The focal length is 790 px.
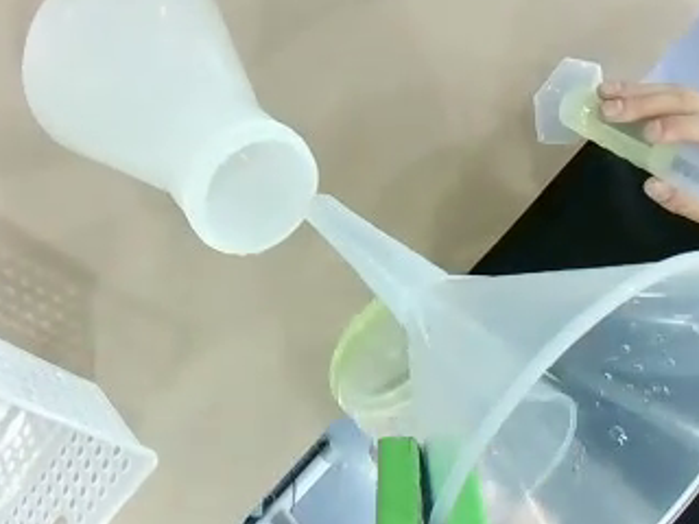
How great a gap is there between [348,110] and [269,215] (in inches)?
8.55

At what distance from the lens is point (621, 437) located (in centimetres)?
17.5

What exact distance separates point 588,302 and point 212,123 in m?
0.17

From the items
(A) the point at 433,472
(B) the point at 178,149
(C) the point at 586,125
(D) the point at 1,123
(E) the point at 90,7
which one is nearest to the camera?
(A) the point at 433,472

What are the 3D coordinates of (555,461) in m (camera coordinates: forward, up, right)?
(0.179, -0.047, 0.048)

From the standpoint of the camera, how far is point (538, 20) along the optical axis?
0.52m

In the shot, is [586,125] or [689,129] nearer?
[689,129]

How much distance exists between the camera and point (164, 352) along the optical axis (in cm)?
50.0

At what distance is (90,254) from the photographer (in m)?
0.43

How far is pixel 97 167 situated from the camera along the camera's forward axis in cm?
41.0

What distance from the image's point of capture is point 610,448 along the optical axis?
17.5 cm

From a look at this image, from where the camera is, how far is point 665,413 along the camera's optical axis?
0.17m

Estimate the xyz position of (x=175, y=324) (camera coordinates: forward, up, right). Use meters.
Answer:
(0.494, -0.039, -0.110)

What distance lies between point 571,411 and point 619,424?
1.2cm

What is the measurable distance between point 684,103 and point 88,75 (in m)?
0.34

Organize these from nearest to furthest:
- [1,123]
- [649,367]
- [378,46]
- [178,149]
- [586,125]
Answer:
[649,367] → [178,149] → [1,123] → [378,46] → [586,125]

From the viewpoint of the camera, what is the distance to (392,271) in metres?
0.19

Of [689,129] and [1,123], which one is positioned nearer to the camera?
[1,123]

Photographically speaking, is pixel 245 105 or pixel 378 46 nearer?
pixel 245 105

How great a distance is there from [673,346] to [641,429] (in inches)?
0.90

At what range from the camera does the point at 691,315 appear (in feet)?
0.51

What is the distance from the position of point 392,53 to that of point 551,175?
8.02 inches

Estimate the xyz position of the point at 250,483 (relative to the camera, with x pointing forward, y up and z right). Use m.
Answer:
(0.613, -0.176, -0.081)
